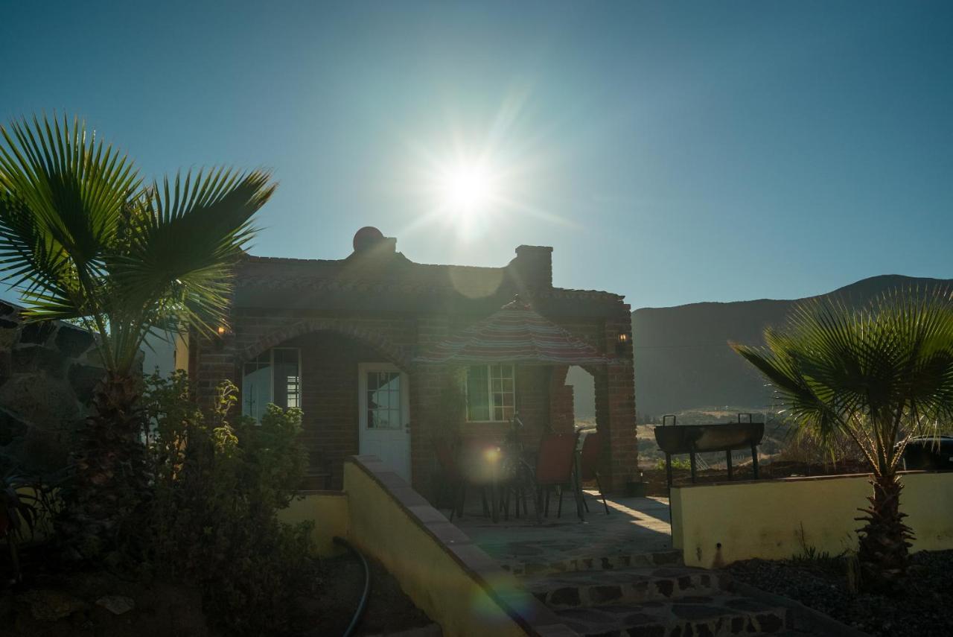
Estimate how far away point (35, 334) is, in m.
5.62
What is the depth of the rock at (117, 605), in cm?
421.1
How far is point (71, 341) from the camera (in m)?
5.87
